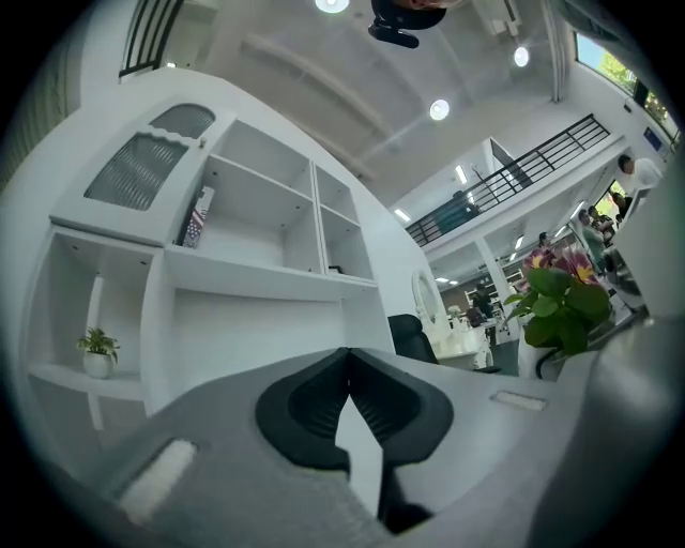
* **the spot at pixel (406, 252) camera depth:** 186 cm.
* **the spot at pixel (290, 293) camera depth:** 56 cm.
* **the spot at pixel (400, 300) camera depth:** 129 cm.
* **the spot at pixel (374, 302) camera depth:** 70 cm.
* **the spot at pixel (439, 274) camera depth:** 469 cm.
